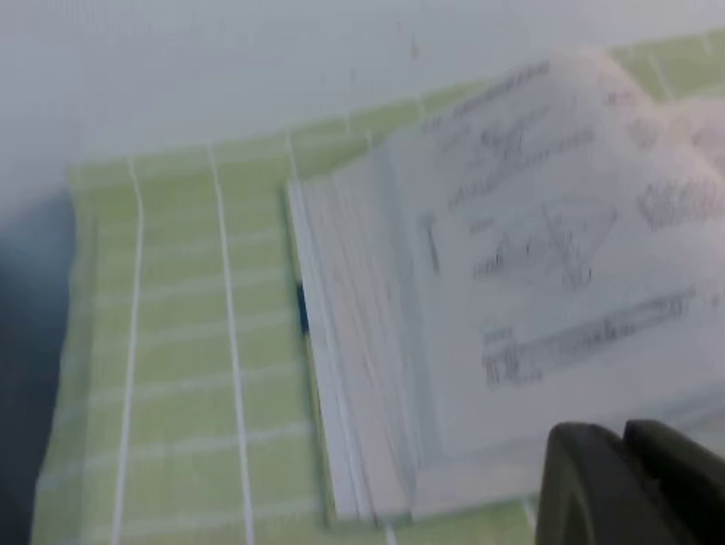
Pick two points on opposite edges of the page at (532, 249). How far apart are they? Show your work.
True span ~ 13.3 cm
Opposite edges: (415, 276), (718, 207)
Span in the image = sqrt((718 - 415)**2 + (276 - 207)**2) = 311 px
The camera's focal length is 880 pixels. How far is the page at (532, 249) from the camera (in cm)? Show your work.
Depth = focal length * true span / span in the image = 880 * 13.3 / 311 = 37.6 cm
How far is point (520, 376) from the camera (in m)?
0.345
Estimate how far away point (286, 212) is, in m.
0.528
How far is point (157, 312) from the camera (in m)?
0.458
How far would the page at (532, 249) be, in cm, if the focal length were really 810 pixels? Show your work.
Depth = focal length * true span / span in the image = 810 * 13.3 / 311 = 34.6 cm
